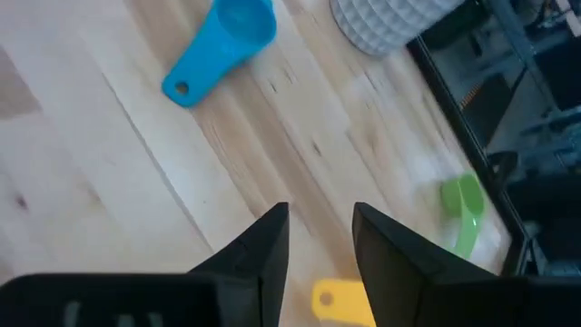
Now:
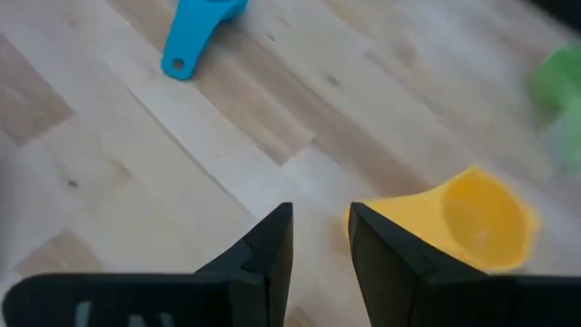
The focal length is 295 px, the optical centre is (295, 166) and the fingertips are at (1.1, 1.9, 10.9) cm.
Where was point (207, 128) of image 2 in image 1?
[197, 169]
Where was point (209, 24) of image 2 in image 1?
[227, 60]
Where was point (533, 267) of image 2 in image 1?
out of view
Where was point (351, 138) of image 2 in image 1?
[323, 209]
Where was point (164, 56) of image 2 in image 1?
[169, 76]
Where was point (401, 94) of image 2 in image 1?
[364, 176]
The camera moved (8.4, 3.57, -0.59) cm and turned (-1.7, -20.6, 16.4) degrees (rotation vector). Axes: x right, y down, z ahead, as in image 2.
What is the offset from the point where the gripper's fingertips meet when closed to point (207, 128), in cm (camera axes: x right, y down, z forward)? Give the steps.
Match in image 1: (197, 169)
Lens distortion: small
Corrected for the turn = (197, 169) rotated by (1.7, 20.6, -16.4) degrees = (308, 172)
Parallax in x = 308 − 207 = 101 px
Pixels from centre = 308 − 295 = 13 px
Depth = (focal length × move right − pixels from centre × move ahead) / parallax = (295 × 8.4 − 13 × (-0.59)) / 101 = (2478 − (-7.67)) / 101 = 2485.67 / 101 = 24.6 cm
Right of the camera = (x − centre x) × depth / focal length = (207 − 295) × 24.6 / 295 = -7.3 cm
Down from the camera = (y − centre y) × depth / focal length = (128 − 166) × 24.6 / 295 = -3.2 cm
From the fingertips = (right, down, depth) − fingertips = (-7.3, -3.2, 24.6) − (1.1, 1.9, 10.9) = (-8.4, -5.1, 13.7) cm
Would closing now pinch that exact spot? no
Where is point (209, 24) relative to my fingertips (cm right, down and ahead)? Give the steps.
Match in image 1: (227, 60)
Lens distortion: small
Corrected for the turn = (227, 60) rotated by (1.7, 20.6, -16.4) degrees = (305, 62)
Parallax in x = 305 − 209 = 96 px
Pixels from centre = 305 − 295 = 10 px
Depth = (focal length × move right − pixels from centre × move ahead) / parallax = (295 × 8.4 − 10 × (-0.59)) / 96 = (2478 − (-5.9)) / 96 = 2483.9 / 96 = 25.9 cm
Right of the camera = (x − centre x) × depth / focal length = (209 − 295) × 25.9 / 295 = -7.6 cm
Down from the camera = (y − centre y) × depth / focal length = (24 − 166) × 25.9 / 295 = -12.5 cm
From the fingertips = (right, down, depth) − fingertips = (-7.6, -12.5, 25.9) − (1.1, 1.9, 10.9) = (-8.7, -14.4, 15.0) cm
Would closing now pinch that exact spot? no
